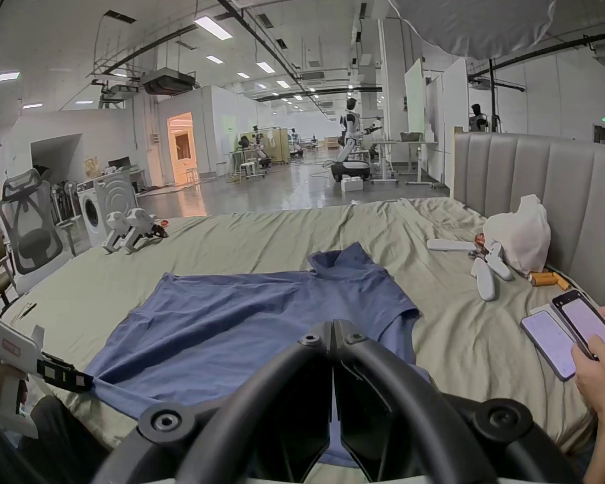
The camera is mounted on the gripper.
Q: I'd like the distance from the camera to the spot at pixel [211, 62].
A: 621.7 cm
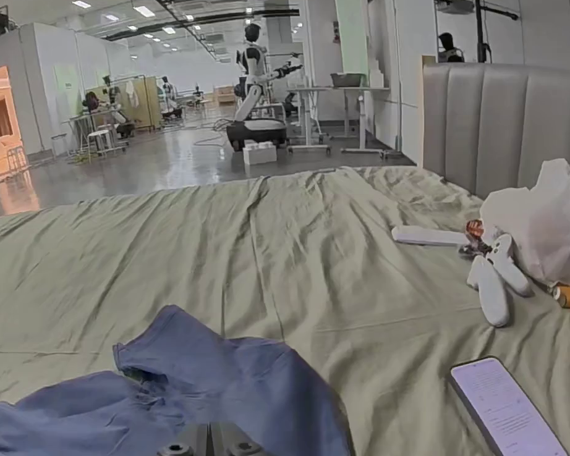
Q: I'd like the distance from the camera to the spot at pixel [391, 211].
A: 79.4 cm
